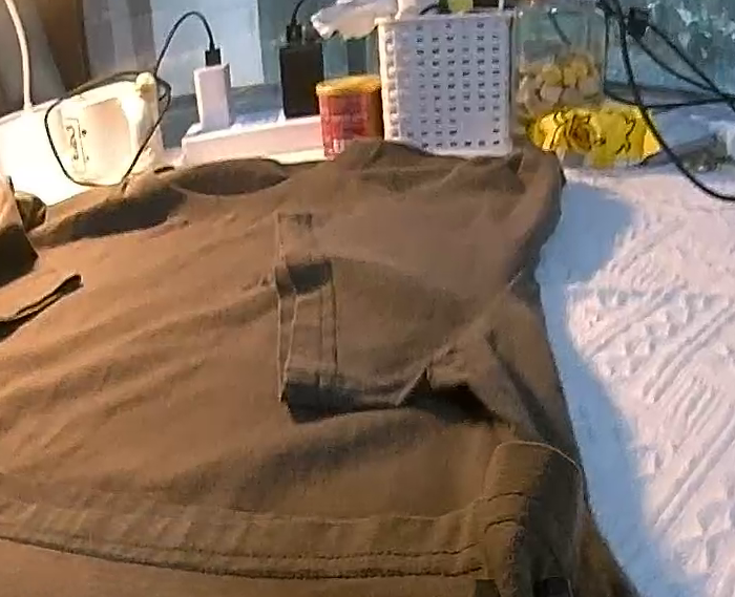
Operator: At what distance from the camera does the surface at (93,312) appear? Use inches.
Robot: approx. 12.7 in
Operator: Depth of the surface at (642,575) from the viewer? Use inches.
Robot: approx. 5.8 in
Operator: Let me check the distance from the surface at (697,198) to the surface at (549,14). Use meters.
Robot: approx. 0.173 m
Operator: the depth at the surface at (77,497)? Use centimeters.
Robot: approx. 20.3 cm
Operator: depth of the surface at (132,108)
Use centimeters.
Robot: approx. 52.2 cm
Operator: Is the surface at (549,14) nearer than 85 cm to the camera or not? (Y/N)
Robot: Y
